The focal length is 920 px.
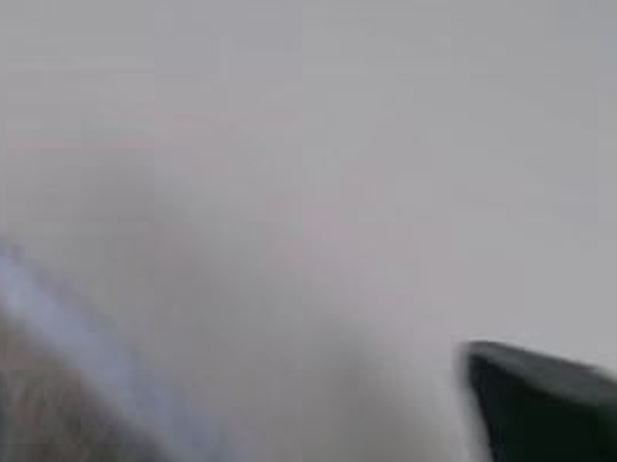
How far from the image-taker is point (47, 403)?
0.421ft

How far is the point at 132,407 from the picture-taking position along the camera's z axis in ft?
0.437

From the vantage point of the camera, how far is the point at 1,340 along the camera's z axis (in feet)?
0.438

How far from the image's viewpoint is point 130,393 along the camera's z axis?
13.6 centimetres
